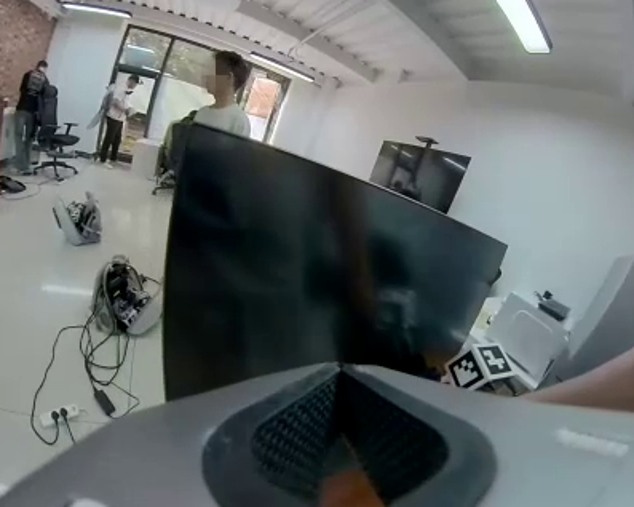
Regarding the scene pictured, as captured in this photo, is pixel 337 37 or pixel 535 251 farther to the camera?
pixel 337 37

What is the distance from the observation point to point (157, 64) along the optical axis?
3560 mm

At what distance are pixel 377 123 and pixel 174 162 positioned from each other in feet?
10.012

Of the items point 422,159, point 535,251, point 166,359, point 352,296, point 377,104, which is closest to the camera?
point 166,359

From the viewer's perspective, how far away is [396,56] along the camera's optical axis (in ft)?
8.912

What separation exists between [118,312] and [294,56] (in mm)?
5173

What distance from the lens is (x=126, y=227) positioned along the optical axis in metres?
2.108

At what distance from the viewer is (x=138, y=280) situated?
1.302m

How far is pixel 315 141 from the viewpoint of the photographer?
16.526 ft

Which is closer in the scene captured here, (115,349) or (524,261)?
(115,349)

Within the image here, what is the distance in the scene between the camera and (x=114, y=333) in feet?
3.642

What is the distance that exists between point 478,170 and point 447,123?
29.73 inches

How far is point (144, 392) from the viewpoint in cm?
92.7

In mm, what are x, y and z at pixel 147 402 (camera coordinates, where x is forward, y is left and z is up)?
(895, 784, -684)

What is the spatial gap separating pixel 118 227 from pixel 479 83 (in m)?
4.150

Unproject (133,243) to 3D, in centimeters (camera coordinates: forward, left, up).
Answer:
(193.0, 168.0, 8.0)

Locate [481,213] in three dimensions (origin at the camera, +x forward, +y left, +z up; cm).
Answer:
(203.5, -159.1, 38.5)

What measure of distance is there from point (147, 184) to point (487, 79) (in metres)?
4.825

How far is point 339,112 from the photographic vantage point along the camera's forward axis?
4.392m

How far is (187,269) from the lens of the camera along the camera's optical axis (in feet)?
0.554

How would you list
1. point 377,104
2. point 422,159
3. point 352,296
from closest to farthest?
point 352,296, point 422,159, point 377,104

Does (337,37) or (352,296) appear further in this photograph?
(337,37)

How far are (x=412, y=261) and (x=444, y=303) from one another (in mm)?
151
